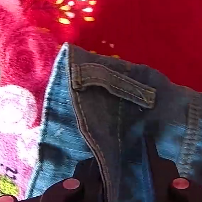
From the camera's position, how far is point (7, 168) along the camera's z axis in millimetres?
120

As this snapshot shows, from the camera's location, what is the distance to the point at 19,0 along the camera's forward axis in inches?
4.83

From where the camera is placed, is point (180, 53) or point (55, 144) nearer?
point (55, 144)

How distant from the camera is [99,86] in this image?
11.3 centimetres

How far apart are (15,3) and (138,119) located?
0.105m

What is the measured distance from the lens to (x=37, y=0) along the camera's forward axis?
0.127 metres

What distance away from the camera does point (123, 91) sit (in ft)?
0.391

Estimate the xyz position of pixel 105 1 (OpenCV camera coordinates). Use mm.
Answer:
(2, -70, 143)

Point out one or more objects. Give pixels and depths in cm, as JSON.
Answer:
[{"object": "pants", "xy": [172, 137], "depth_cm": 13.0}]

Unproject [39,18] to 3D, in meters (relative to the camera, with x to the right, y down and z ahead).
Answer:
(-0.040, -0.051, 0.127)

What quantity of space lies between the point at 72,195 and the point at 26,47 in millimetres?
88

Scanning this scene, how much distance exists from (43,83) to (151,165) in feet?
0.251

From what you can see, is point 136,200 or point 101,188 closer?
point 101,188

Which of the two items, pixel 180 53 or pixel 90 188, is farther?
pixel 180 53

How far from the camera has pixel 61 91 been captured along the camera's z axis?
0.361ft

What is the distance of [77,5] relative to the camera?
0.447 ft

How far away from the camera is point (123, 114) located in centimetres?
12.0
